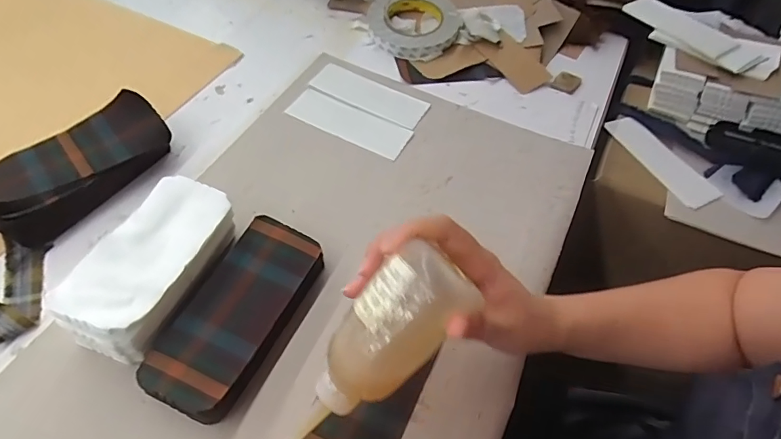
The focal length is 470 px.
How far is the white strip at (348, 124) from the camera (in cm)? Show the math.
Edges: (294, 100), (404, 147)
Physical size ≈ 14.3 cm
Apparent size = √((404 - 294)² + (147 - 100)²) = 120 px
Depth = focal length · physical size / apparent size = 470 · 14.3 / 120 = 56.0 cm
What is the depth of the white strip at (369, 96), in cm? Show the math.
Edges: (317, 74), (421, 117)
Physical size ≈ 14.2 cm
Apparent size = √((421 - 317)² + (117 - 74)²) = 113 px
Depth = focal length · physical size / apparent size = 470 · 14.2 / 113 = 59.1 cm
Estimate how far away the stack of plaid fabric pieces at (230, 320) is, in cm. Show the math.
Edges: (290, 227), (170, 407)
Physical size ≈ 18.2 cm
Apparent size = √((290 - 170)² + (407 - 227)²) = 216 px
Depth = focal length · physical size / apparent size = 470 · 18.2 / 216 = 39.6 cm
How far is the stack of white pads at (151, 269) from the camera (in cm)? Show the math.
Edges: (223, 193), (78, 344)
Physical size ≈ 17.8 cm
Apparent size = √((223 - 78)² + (344 - 193)²) = 209 px
Depth = focal length · physical size / apparent size = 470 · 17.8 / 209 = 40.0 cm
